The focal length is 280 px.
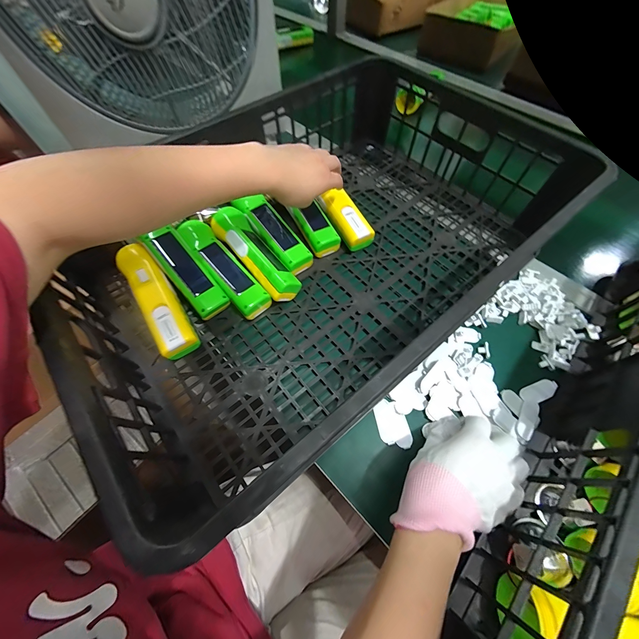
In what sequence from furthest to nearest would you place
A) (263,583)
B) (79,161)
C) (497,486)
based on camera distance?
(263,583), (497,486), (79,161)

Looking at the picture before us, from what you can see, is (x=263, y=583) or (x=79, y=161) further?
(x=263, y=583)

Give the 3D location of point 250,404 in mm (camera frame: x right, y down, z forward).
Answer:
(-80, 98, 321)

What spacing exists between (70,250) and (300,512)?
390 millimetres

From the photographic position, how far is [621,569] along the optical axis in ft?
0.510

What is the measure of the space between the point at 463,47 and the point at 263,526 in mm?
1219

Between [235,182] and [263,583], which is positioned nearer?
[235,182]

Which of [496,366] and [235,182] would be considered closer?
[235,182]

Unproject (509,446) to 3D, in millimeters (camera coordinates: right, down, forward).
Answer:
(177, 118, 257)

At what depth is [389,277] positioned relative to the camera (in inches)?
16.16

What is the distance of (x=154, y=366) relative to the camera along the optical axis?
341mm

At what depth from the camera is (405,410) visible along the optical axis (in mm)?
324

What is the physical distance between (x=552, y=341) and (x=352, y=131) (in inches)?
19.61

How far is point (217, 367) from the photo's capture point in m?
0.342

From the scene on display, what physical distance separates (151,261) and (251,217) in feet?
0.508

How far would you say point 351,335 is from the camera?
366 millimetres

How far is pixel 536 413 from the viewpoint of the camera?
0.319 metres

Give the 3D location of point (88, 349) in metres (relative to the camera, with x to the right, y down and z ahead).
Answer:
(-0.217, 0.028, 0.260)

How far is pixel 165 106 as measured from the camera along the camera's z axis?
0.508 meters

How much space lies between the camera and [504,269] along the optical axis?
25.0 centimetres

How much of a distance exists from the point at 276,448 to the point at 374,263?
0.953 ft

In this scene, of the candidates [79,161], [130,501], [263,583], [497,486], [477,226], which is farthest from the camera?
[477,226]

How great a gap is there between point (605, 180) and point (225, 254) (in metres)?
0.464
